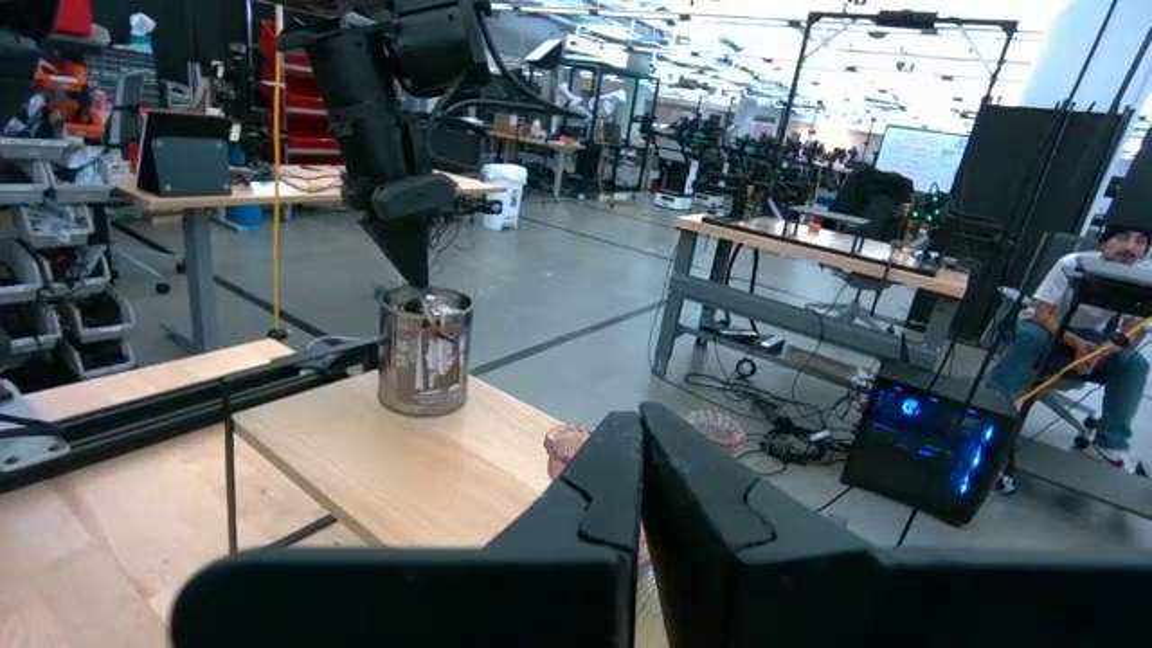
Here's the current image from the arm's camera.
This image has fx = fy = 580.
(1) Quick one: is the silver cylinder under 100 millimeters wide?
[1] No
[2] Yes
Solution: [2] Yes
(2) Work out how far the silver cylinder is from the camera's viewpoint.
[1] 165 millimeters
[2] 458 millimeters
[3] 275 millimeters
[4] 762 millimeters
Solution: [2] 458 millimeters
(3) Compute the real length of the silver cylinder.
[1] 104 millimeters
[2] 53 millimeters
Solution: [1] 104 millimeters
